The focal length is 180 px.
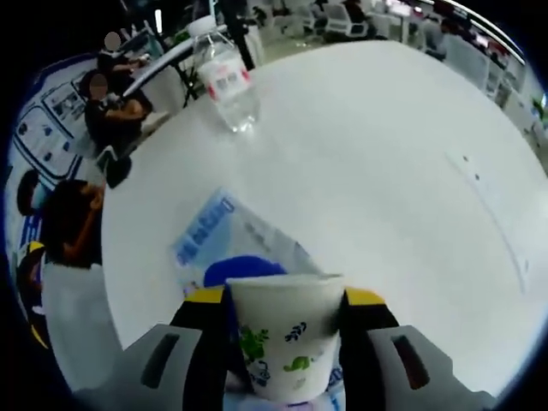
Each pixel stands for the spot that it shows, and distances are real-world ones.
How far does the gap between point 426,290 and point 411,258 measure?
0.127 ft

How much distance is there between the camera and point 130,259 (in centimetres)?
19.7

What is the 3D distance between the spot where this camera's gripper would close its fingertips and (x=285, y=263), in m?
0.023

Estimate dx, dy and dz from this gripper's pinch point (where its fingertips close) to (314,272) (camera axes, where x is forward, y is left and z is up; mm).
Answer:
(11, -14, 4)

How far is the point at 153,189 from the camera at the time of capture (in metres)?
0.242

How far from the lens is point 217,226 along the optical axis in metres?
0.174

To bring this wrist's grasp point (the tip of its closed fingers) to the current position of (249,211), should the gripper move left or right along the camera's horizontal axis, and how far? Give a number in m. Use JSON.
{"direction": "left", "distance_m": 0.043}

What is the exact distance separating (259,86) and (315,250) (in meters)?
0.327

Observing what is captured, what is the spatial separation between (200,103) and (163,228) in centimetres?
29.7

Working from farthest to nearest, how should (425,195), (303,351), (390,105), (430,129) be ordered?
1. (390,105)
2. (430,129)
3. (425,195)
4. (303,351)

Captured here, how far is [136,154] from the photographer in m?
0.317

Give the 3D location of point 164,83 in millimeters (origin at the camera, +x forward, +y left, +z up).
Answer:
(985, 970, 1027)

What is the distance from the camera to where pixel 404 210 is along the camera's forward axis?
15.5 cm

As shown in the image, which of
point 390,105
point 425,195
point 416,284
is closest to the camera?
point 416,284

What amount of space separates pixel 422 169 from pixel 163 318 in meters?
0.360

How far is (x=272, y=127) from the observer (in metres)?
0.238

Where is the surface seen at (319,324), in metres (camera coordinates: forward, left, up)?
(0.077, -0.019, -0.059)

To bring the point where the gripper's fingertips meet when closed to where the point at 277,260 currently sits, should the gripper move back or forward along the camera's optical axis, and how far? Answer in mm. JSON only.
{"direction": "forward", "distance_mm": 21}

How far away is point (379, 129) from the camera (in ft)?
0.667

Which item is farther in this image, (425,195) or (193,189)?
(193,189)

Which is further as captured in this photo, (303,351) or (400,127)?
(400,127)

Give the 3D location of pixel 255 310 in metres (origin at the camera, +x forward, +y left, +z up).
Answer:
(0.078, 0.013, -0.050)

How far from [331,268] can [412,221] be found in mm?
96

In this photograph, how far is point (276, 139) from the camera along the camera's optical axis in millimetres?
225

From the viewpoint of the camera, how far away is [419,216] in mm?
149

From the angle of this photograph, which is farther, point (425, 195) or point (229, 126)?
point (229, 126)

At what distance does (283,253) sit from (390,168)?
0.492 ft
